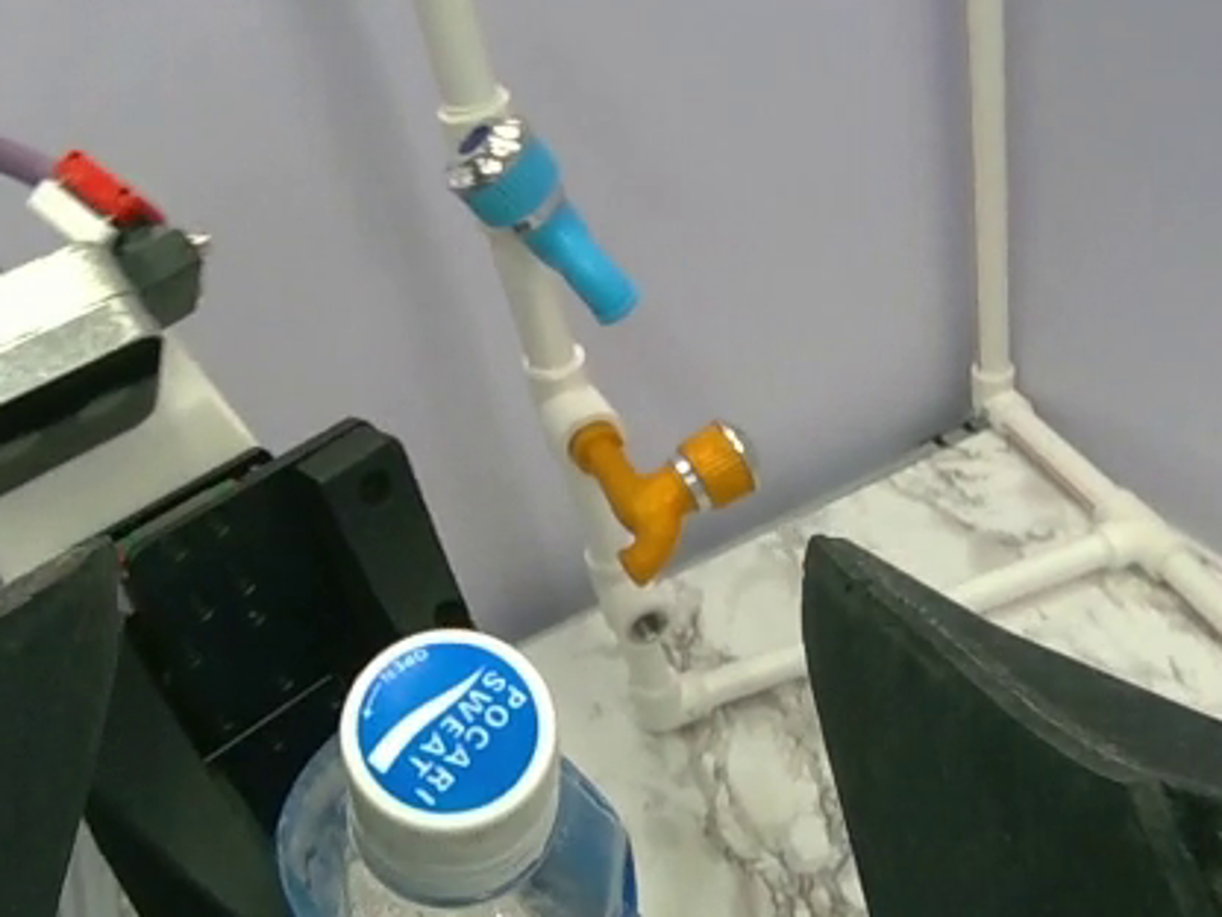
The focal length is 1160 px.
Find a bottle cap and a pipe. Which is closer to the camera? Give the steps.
Bottle cap: at (450, 724), depth ~ 15.4 cm
Pipe: at (994, 277), depth ~ 88.9 cm
Comparison: 15.4 < 88.9
Closer to the camera: bottle cap
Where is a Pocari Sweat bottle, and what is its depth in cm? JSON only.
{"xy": [456, 871], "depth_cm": 15.7}
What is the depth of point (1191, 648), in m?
0.754
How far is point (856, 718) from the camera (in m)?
0.129
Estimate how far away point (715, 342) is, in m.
0.865
